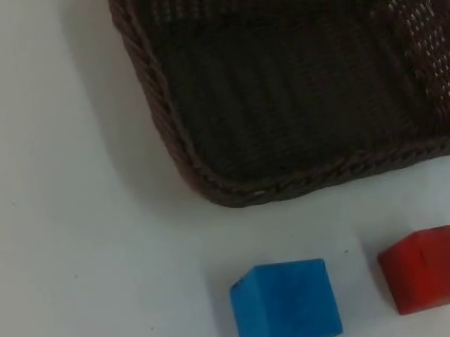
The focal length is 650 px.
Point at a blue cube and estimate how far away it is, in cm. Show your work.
Position in the image: (285, 309)
Opposite edges: (235, 318), (334, 294)
Span in the image = sqrt((334 - 235)^2 + (318 - 294)^2) = 102 px
Physical span: about 6.6 cm
Depth = focal length * physical span / span in the image = 650 * 6.6 / 102 = 42.1 cm
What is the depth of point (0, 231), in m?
0.399
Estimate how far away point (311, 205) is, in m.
0.485
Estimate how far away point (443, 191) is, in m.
0.535
